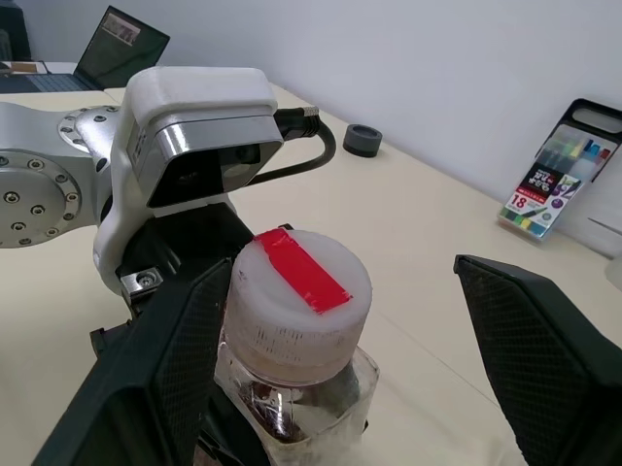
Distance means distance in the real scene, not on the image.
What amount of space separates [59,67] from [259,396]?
4.057ft

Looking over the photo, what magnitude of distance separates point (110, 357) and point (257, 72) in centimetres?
10.2

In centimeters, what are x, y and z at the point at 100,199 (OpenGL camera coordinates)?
(-10.2, 1.7, -19.0)

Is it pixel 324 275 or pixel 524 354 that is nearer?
pixel 524 354

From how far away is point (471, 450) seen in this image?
25.9 centimetres

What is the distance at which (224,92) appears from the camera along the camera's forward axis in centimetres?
11.7

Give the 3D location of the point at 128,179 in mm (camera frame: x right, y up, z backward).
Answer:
(-63, 19, -135)

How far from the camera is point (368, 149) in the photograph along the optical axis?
670 millimetres

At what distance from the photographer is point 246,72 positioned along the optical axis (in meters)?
0.126

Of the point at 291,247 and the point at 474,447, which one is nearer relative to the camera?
the point at 291,247

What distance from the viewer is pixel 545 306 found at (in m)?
0.070

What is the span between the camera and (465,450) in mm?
258

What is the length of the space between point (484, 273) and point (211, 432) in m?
0.093

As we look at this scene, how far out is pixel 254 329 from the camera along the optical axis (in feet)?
0.328

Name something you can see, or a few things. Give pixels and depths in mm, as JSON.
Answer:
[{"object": "pale cap", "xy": [292, 293], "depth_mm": 100}]

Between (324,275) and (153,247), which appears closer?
(324,275)

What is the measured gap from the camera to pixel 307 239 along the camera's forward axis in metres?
0.115

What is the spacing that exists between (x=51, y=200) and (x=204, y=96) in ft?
0.381
